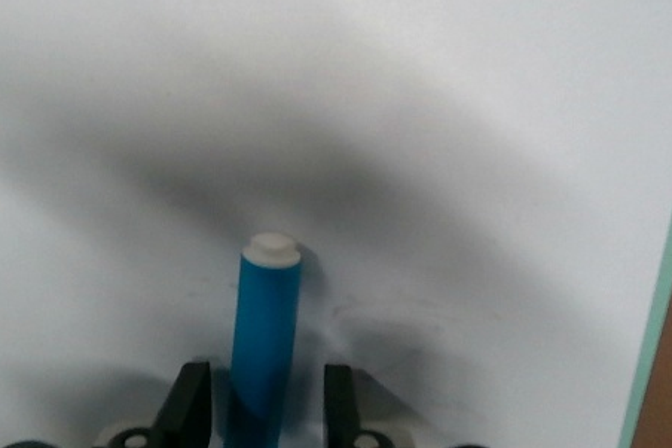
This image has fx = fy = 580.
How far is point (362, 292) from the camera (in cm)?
15.9
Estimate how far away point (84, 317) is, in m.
0.161
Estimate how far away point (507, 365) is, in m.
0.164
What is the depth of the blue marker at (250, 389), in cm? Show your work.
Physical size ≈ 1.4 cm
Edges: (231, 388), (283, 393)
Size in pixels = √((283 − 231)² + (393 − 388)²) = 52 px
Depth = focal length × physical size ÷ size in pixels = 580 × 1.4 ÷ 52 = 15.6 cm
